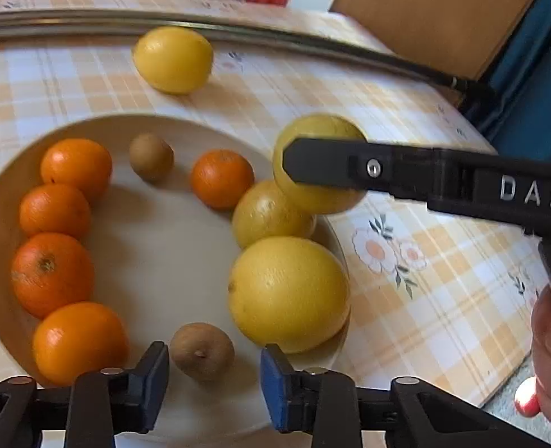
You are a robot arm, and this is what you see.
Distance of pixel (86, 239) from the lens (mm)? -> 203 mm.
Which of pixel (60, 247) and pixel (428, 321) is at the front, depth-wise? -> Pixel (60, 247).
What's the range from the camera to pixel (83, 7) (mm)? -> 382 mm.
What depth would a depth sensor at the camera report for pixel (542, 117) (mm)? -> 566 mm.
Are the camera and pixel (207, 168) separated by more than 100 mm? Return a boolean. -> True
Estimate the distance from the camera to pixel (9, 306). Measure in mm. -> 147 mm.
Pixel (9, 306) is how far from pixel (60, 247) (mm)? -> 34 mm.
